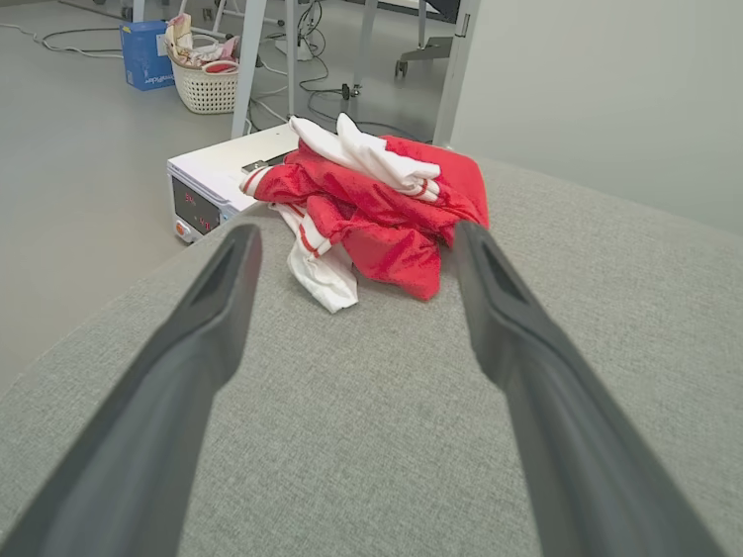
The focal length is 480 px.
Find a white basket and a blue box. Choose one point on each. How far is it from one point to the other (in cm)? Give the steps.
White basket: at (208, 87), depth ≈ 139.0 cm
Blue box: at (146, 62), depth ≈ 152.1 cm
Difference in the image plane ≈ 25.6 cm
Depth difference = 152.1 − 139.0 = 13.1 cm
Total distance = √(difference in the image plane² + depth difference²) = √(25.6² + 13.1²) = 28.8 cm
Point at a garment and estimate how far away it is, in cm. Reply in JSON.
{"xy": [380, 194], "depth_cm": 31.5}
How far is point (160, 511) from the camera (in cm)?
6.0
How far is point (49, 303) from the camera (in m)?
0.782
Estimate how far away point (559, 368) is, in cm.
6.8
